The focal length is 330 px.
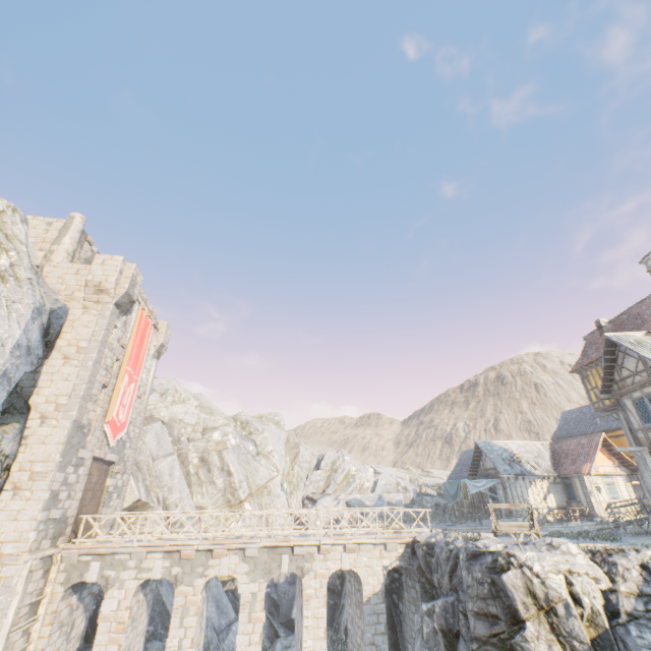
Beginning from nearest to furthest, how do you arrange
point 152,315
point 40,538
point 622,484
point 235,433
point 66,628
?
point 40,538
point 66,628
point 152,315
point 622,484
point 235,433

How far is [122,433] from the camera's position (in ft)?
67.7

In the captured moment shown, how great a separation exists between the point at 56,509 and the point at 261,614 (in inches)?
418

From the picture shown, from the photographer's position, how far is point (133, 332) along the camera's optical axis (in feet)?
68.8

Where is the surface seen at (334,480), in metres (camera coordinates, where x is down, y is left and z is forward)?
(17.86, -1.00, 37.47)

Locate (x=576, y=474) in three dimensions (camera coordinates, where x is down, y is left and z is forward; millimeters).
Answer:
(11824, -19896, 25828)

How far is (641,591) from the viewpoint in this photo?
9.25m

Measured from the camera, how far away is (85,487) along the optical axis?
17406 mm

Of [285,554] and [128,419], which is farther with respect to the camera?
[128,419]

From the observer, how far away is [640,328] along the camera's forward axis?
755 inches

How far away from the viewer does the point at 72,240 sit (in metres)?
22.1

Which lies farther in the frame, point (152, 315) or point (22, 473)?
point (152, 315)

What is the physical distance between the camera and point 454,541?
14453mm

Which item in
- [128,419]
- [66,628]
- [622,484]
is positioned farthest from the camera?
[622,484]

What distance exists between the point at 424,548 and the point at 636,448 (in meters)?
12.2

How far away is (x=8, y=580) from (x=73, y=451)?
16.1ft

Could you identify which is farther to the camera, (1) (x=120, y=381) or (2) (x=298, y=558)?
(1) (x=120, y=381)

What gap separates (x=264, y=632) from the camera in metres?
23.6

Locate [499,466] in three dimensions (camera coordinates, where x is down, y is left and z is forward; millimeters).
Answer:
(11855, -14680, 27391)

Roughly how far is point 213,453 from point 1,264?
25.9 meters

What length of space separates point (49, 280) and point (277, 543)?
1916 centimetres

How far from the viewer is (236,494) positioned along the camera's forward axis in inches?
1231

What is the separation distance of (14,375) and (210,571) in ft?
40.1
